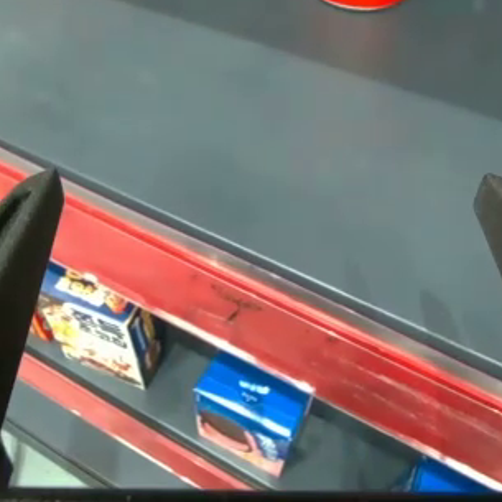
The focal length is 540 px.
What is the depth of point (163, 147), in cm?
29.9
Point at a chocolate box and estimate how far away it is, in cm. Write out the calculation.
Position in the image: (254, 409)
Endpoints: (196, 385), (295, 436)
Span in the image = √((295 − 196)² + (436 − 385)²) = 111 px
Actual span ≈ 10.0 cm
Distance from the camera = focal length × actual span / span in the image = 540 × 10.0 / 111 = 48.6 cm
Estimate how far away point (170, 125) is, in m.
0.309
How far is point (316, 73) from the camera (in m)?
0.344
